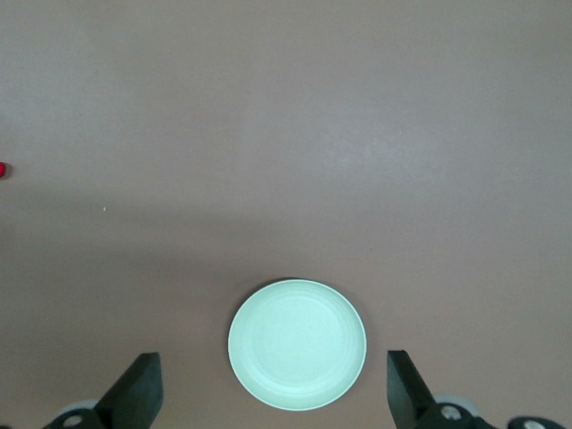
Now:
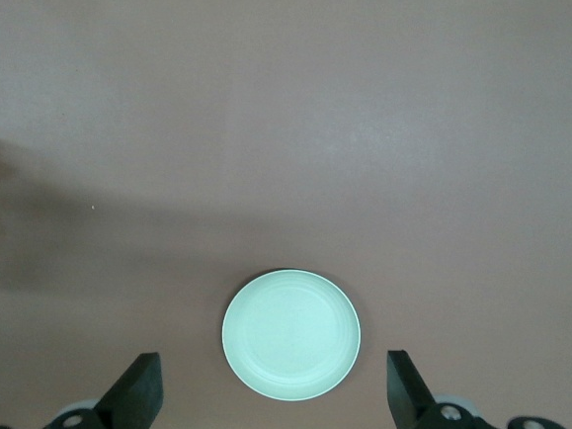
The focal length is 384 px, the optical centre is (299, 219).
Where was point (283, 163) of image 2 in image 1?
[296, 173]
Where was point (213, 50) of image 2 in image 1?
[233, 60]
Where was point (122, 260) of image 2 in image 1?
[132, 263]
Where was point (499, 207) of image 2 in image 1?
[507, 225]
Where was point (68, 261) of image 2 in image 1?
[77, 262]
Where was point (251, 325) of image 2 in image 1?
[257, 333]
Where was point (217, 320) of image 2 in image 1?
[224, 327]
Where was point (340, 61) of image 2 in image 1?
[357, 76]
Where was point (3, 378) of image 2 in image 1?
[4, 377]
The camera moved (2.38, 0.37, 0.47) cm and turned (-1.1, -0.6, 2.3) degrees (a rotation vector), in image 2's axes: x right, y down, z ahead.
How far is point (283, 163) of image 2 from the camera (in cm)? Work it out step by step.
In image 1: (296, 173)
Lens distortion: small
With the camera's turn undone = (296, 173) rotated by (1.1, 0.6, -2.3) degrees = (298, 166)
Disparity in x = 298 - 283 = 15 px
Pixels from centre = 298 - 299 = -1 px
Depth = (focal length × move right - pixels from centre × move ahead) / disparity = (384 × 2.38 - (-1) × 0.47) / 15 = (913.92 - (-0.47)) / 15 = 914.39 / 15 = 61.0 cm
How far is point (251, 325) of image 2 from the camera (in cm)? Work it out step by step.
In image 1: (257, 333)
Lens distortion: small
With the camera's turn undone = (257, 333) rotated by (1.1, 0.6, -2.3) degrees = (266, 326)
Disparity in x = 266 - 251 = 15 px
Pixels from centre = 266 - 299 = -33 px
Depth = (focal length × move right - pixels from centre × move ahead) / disparity = (384 × 2.38 - (-33) × 0.47) / 15 = (913.92 - (-15.51)) / 15 = 929.43 / 15 = 62.0 cm
